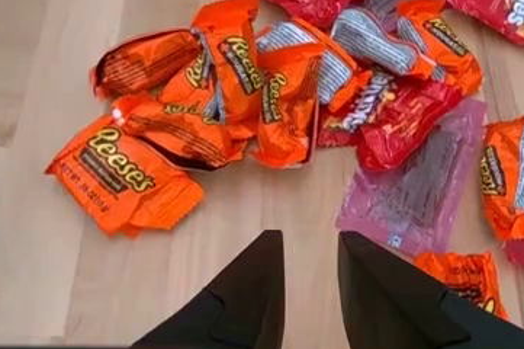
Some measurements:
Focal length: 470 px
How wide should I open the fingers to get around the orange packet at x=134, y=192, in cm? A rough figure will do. Close to 4cm.
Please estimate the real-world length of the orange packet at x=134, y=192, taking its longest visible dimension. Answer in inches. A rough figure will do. Best guess, 3in.
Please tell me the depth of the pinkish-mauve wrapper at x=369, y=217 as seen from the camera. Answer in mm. Maybe 262mm.
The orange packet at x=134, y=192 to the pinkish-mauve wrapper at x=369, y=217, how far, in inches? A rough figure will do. Approximately 5in.
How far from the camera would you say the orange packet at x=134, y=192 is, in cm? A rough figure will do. Somewhere near 24cm.
